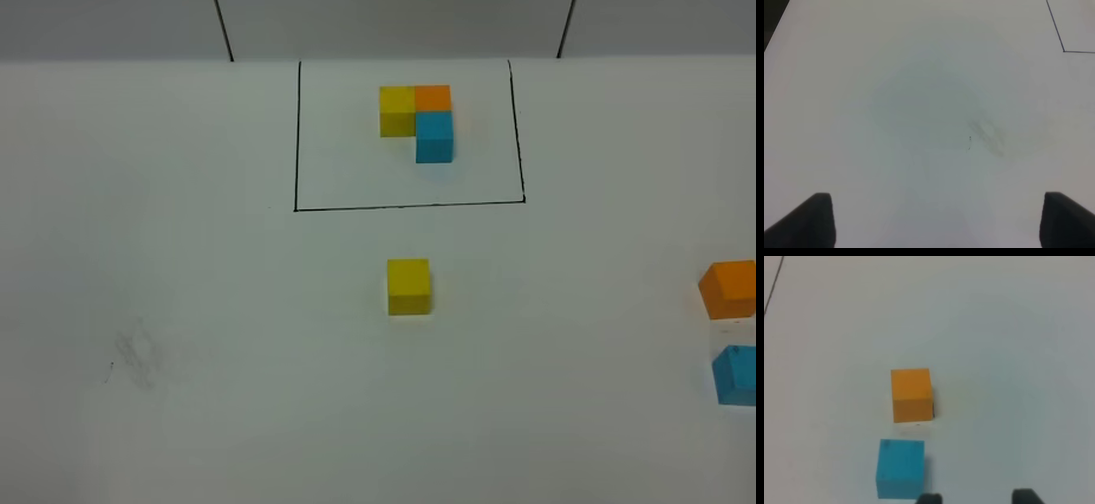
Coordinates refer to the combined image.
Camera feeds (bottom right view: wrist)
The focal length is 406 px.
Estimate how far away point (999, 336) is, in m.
0.528
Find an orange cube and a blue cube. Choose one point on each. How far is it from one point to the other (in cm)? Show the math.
Orange cube: pixel (911, 394), depth ≈ 40.4 cm
Blue cube: pixel (901, 467), depth ≈ 35.8 cm
Gap across the image ≈ 6.6 cm
Depth gap = 40.4 - 35.8 = 4.6 cm
Distance = sqrt(gap across the image^2 + depth gap^2) = sqrt(6.6^2 + 4.6^2) = 8.0 cm
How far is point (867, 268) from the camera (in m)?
0.595
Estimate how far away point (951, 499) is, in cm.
37.9
